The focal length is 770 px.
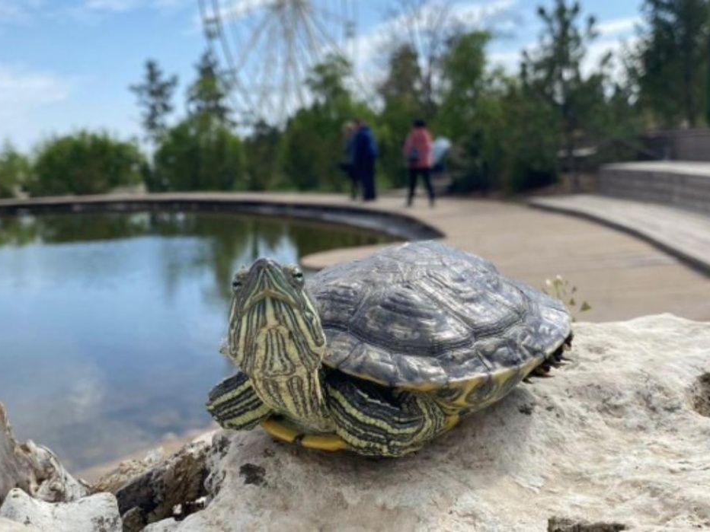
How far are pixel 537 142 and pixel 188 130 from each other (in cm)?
1382

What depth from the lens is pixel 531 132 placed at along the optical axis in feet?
46.1

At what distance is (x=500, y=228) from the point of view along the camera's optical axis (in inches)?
390

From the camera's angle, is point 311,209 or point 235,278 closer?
point 235,278

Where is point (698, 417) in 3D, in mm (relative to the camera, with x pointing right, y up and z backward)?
(1042, -461, -2387)

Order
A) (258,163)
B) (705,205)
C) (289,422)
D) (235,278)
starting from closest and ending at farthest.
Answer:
(235,278)
(289,422)
(705,205)
(258,163)

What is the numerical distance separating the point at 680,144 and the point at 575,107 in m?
2.04

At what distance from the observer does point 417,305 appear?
221 cm

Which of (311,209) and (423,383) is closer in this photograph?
(423,383)

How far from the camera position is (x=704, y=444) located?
2.21 meters

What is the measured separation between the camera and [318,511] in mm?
1956

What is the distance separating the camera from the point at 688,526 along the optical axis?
1773 mm

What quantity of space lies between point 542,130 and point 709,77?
4296mm

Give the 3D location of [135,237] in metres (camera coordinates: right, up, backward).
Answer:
(-4.07, 0.54, -13.99)

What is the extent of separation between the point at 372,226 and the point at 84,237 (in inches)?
217

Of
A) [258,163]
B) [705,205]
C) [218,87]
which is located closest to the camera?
[705,205]

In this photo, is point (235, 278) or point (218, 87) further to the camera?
point (218, 87)

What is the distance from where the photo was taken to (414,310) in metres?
2.19

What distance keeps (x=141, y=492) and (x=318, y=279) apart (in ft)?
3.28

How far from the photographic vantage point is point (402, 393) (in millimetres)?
2072

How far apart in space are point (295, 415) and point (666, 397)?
4.04 ft

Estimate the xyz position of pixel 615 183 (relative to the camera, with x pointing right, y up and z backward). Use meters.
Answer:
(4.29, 1.37, -12.87)

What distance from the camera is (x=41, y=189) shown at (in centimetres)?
2473
